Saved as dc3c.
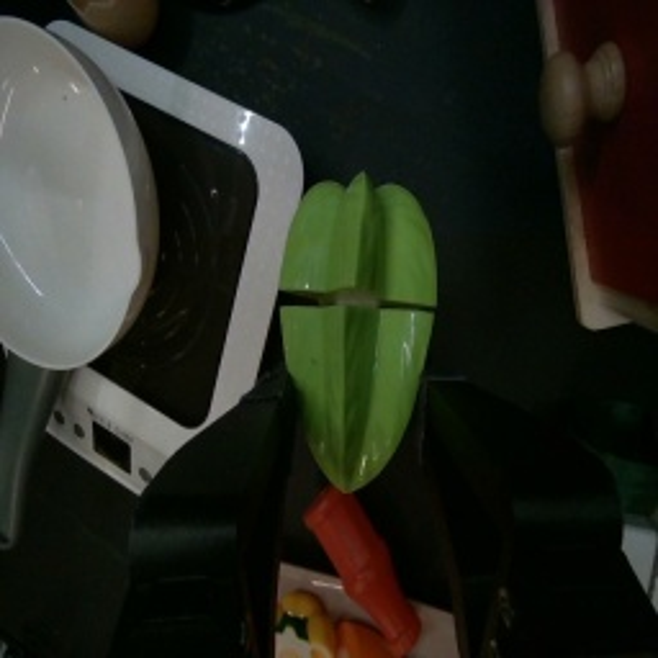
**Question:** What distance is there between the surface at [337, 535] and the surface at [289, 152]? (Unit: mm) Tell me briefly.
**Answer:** About 138mm apart.

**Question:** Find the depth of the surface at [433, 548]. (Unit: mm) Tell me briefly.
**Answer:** 209mm or so.

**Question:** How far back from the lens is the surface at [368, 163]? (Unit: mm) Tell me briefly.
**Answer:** Estimated at 200mm.

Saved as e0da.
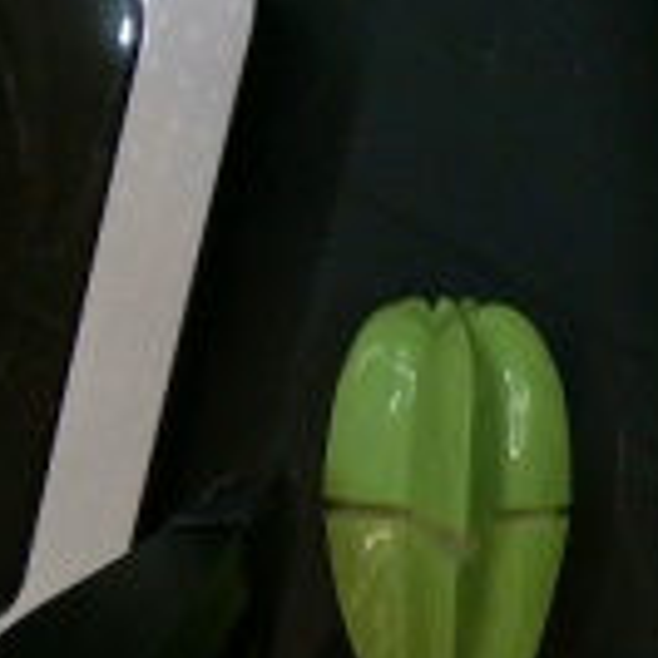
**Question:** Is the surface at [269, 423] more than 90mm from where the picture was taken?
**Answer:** yes

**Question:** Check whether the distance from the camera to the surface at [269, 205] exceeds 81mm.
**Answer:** yes

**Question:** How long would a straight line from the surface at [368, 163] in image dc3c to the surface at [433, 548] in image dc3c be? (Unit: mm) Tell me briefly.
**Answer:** 152mm or so.

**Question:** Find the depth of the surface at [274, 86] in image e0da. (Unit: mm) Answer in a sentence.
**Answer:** The surface at [274, 86] in image e0da sits about 178mm away.

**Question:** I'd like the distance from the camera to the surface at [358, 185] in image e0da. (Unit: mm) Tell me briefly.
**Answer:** About 175mm.

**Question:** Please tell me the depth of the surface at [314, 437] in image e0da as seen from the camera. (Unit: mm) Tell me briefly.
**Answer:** About 180mm.

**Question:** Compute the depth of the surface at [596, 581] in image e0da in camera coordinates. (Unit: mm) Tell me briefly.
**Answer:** Estimated at 168mm.

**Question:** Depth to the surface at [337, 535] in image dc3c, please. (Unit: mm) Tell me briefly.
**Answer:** Looks like 195mm.

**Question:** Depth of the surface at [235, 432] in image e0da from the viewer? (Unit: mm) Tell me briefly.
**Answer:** About 184mm from the camera.

